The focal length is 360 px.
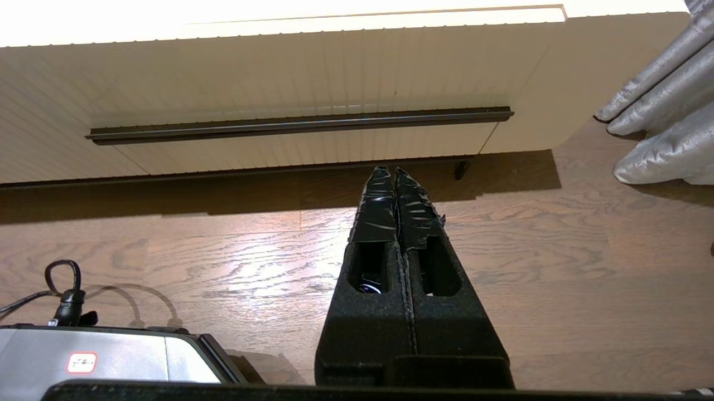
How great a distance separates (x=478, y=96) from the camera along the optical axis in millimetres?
475

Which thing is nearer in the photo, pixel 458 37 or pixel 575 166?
pixel 458 37

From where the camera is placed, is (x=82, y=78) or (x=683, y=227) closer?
(x=82, y=78)

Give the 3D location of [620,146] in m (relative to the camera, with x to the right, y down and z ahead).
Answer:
(0.583, -0.124, 0.791)

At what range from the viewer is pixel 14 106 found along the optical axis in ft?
1.42

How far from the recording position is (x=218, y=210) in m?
0.75

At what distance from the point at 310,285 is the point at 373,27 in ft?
1.60

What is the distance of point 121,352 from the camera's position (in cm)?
41.3

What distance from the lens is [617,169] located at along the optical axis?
0.75 m

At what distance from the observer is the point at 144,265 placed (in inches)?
28.02

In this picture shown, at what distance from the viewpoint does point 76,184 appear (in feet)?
2.42

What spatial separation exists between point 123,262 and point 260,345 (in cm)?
33.2

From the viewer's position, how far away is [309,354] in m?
0.65

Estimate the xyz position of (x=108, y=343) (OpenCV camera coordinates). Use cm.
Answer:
(-29.4, 16.7, 41.5)

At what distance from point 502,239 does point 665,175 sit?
33.5 cm

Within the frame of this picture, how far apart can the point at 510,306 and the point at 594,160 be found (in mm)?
386

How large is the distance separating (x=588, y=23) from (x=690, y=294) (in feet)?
2.04

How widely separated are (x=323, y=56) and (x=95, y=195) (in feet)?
2.18

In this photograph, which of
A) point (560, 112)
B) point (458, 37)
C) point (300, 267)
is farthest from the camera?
point (300, 267)

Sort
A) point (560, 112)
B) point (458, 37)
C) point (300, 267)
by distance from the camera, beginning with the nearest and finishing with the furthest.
point (458, 37)
point (560, 112)
point (300, 267)

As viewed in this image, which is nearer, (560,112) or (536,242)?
(560,112)

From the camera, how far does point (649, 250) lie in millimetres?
707

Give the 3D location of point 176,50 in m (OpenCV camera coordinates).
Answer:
(-0.189, -0.156, 0.368)
